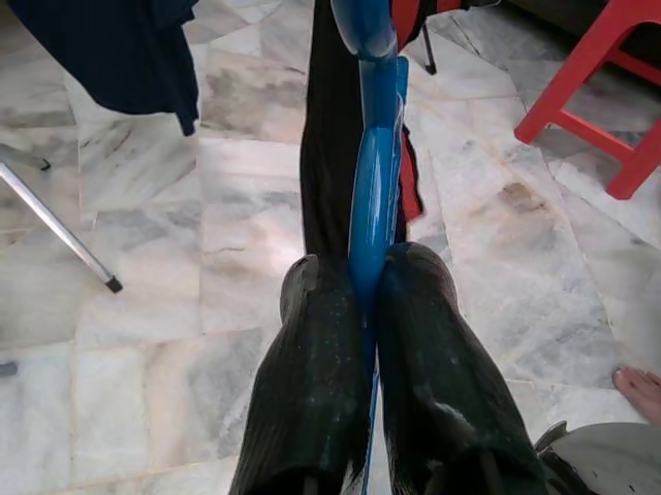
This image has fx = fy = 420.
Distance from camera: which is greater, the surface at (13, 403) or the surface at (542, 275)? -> the surface at (542, 275)
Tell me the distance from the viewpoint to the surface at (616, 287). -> 101.9 cm
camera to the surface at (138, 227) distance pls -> 105.8 cm
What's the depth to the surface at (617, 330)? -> 97.1 cm
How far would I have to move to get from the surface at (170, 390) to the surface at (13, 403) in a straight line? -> 32.1 cm
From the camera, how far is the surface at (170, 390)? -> 88.0 cm
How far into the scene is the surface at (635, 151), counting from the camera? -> 102.9 cm
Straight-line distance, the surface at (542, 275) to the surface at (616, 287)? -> 17.7 cm
